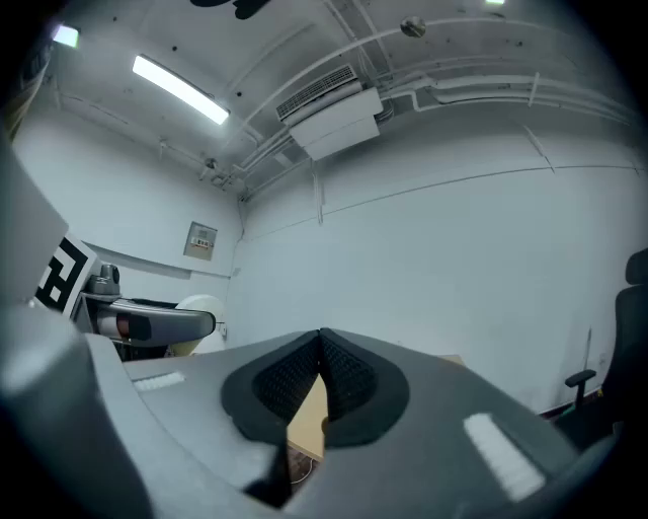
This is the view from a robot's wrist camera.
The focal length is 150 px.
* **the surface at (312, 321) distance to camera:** 1.38 m
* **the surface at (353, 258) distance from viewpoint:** 1.32 m
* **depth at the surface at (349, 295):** 1.26 m
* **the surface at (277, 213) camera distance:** 2.08 m
